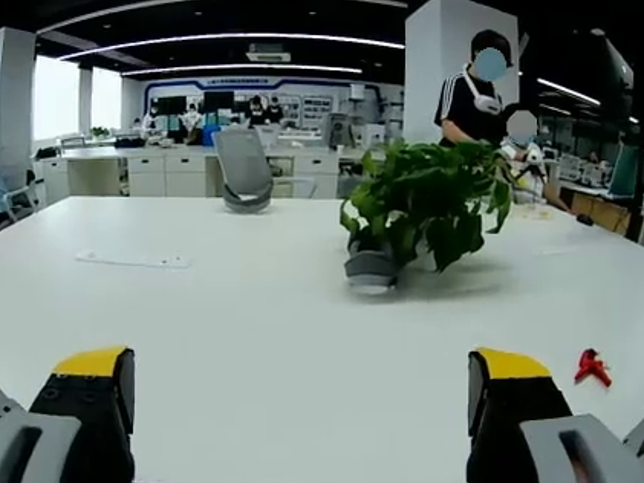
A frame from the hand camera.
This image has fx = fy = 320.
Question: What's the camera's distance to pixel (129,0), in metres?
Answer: 2.262 m or so.

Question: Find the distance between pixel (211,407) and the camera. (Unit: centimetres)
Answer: I'd say 32.2 cm.

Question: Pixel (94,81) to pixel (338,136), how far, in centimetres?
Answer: Estimated: 488.8 cm.

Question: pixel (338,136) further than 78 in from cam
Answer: yes

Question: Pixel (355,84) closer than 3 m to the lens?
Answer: no

